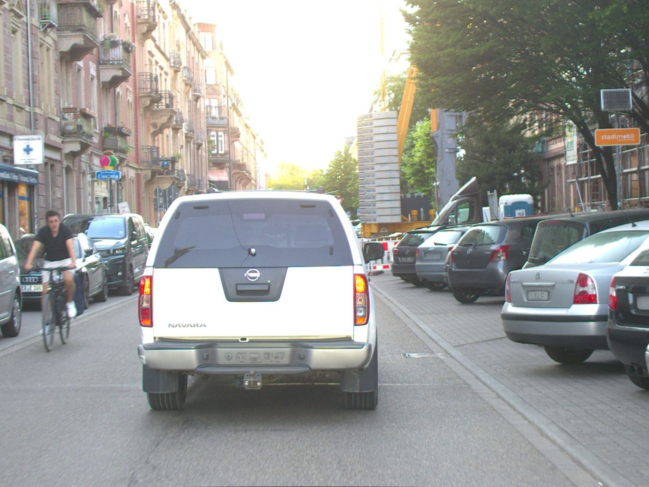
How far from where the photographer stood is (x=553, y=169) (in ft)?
226

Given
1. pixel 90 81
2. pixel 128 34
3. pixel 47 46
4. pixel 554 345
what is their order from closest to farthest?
1. pixel 554 345
2. pixel 47 46
3. pixel 90 81
4. pixel 128 34

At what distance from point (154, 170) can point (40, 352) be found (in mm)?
50890

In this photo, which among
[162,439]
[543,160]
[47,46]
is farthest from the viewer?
[543,160]

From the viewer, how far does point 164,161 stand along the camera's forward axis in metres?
67.3

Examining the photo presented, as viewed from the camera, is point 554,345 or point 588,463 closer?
point 588,463

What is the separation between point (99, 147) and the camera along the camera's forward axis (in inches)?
1900

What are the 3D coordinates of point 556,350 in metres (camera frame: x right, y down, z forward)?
(2.41, 1.10, 14.48)

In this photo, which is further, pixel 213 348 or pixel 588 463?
pixel 213 348

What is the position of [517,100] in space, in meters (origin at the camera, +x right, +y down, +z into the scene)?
(4.28, -3.15, 30.96)

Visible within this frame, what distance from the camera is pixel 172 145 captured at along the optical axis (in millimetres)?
77408

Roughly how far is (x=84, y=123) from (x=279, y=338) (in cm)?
3724

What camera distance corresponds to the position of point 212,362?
10.1 meters

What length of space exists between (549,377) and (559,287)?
910mm

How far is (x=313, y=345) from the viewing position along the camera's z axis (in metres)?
10.1

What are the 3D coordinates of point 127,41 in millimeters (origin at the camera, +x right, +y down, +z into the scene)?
(-7840, -7994, 55161)

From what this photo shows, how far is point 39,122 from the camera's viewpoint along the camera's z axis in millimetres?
40196

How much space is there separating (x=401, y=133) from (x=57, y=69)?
13.8m

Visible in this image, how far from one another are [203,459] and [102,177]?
4318 centimetres

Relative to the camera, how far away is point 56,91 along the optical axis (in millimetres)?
42841

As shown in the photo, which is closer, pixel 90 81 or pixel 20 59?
pixel 20 59

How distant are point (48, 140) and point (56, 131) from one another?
3899 mm

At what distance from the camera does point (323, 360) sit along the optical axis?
9948 mm
